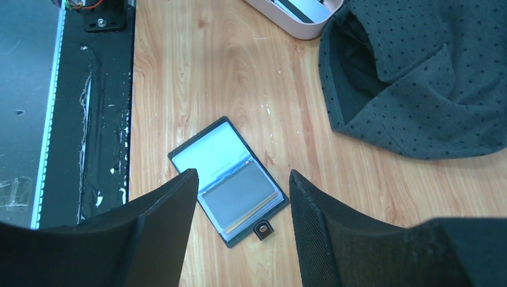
the card holder located at (241, 197) distance from fingertips ... 0.200 m.
